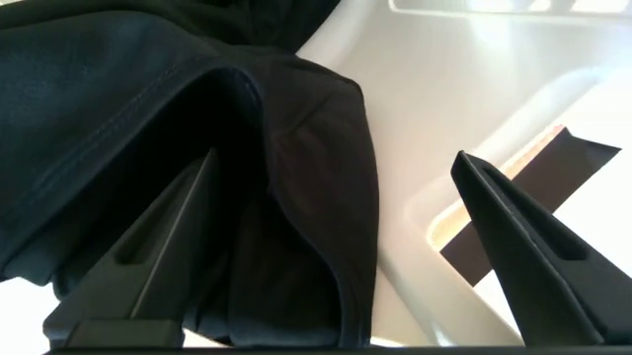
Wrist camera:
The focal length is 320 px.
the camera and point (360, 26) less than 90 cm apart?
yes
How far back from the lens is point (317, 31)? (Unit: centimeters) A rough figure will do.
39 cm
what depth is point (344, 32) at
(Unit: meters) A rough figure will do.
0.38 m
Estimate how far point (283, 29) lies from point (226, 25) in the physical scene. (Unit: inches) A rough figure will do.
3 in
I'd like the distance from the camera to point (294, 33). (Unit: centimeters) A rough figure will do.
39 cm
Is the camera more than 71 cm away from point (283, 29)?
no
